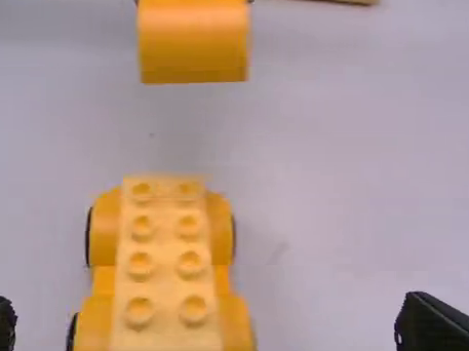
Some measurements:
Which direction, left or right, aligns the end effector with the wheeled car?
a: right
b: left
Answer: b
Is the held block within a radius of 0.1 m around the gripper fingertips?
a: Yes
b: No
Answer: a
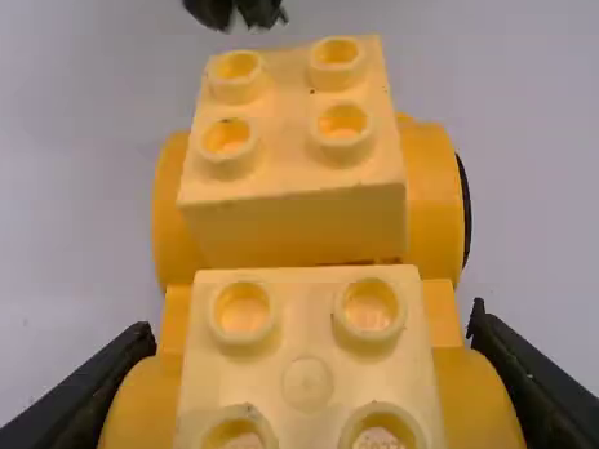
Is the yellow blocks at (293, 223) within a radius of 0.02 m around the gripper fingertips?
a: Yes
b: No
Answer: b
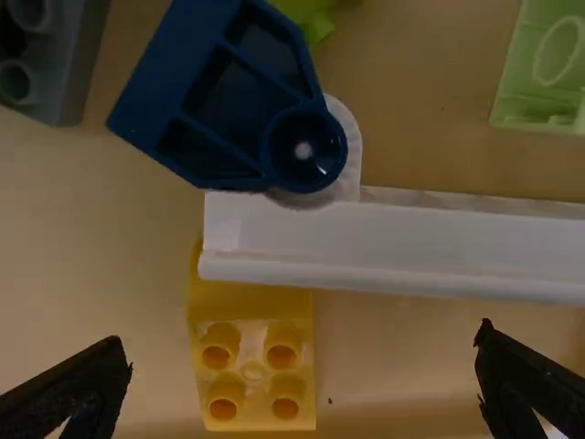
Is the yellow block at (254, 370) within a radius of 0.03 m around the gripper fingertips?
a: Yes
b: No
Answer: a
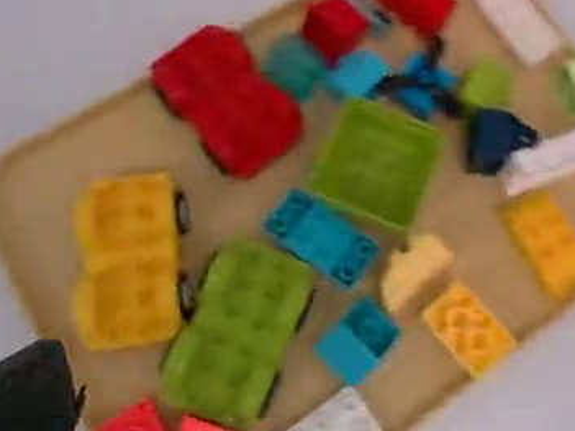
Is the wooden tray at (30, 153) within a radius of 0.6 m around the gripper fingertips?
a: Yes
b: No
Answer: a
